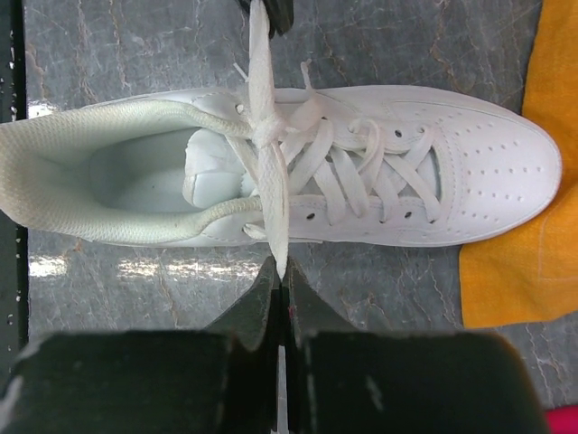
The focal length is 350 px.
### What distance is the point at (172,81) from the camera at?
Maybe 24.7 centimeters.

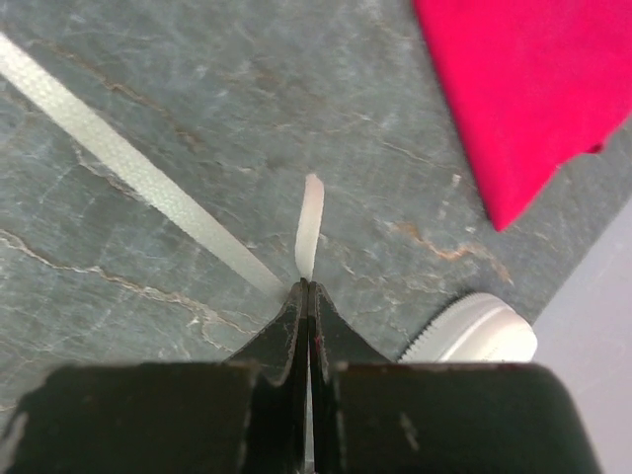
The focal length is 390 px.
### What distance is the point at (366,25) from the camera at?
Maybe 18.7 centimeters.

